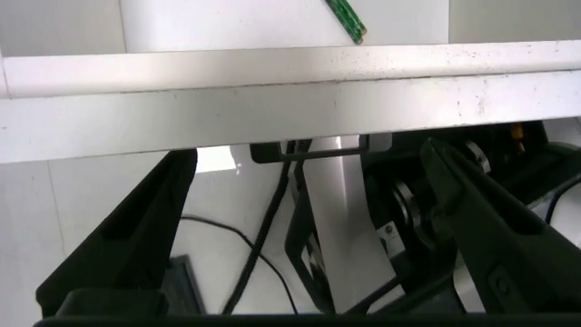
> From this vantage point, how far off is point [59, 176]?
~57.4 cm
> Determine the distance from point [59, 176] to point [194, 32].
~50.2 cm
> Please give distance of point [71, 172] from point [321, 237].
~50.0 cm
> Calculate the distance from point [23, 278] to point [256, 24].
~68.2 cm
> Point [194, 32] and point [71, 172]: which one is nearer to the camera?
Point [194, 32]
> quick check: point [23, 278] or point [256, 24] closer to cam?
Point [256, 24]
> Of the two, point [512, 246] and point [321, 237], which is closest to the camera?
Point [512, 246]
